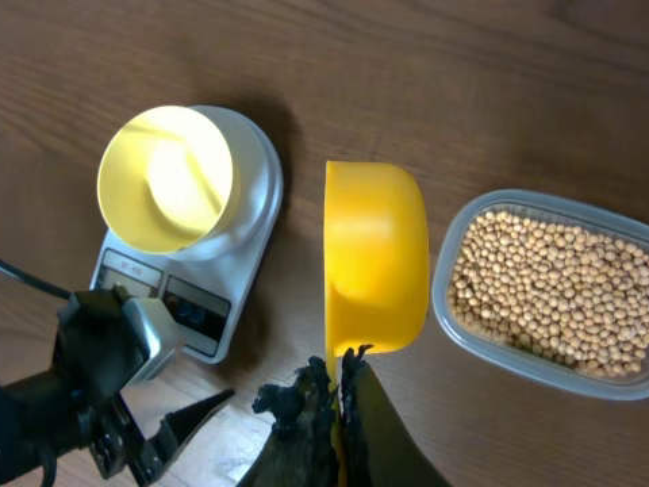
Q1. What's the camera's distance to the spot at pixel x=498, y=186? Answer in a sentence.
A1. The z-distance from the camera to the spot at pixel x=498, y=186 is 37.4 cm.

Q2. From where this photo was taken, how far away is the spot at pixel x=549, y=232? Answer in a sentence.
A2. The spot at pixel x=549, y=232 is at a depth of 31.5 cm.

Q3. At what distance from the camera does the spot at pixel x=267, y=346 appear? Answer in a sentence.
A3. Along the camera's viewing axis, the spot at pixel x=267, y=346 is 40.0 cm out.

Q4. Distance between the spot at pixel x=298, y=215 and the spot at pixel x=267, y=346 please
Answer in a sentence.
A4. Taking depth into account, the spot at pixel x=298, y=215 and the spot at pixel x=267, y=346 are 12.3 cm apart.

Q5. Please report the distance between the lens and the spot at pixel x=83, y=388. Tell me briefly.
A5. The spot at pixel x=83, y=388 sits 28.1 cm from the camera.

